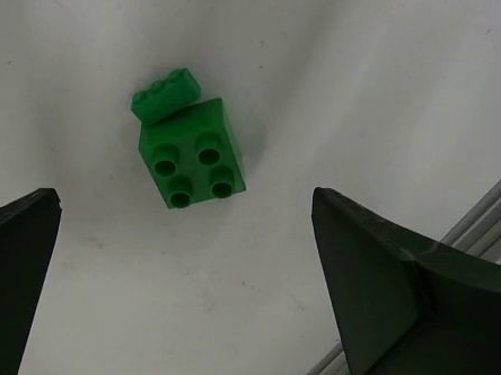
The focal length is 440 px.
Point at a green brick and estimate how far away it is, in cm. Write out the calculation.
Pixel: (190, 153)
Endpoints: (176, 113), (204, 199)
Apparent size = √((204 - 176)² + (199 - 113)²) = 90 px
Physical size ≈ 3.3 cm
Distance = focal length · physical size / apparent size = 440 · 3.3 / 90 = 16.1 cm
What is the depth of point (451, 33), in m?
0.148
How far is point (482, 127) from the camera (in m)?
0.173
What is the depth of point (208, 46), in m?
0.149
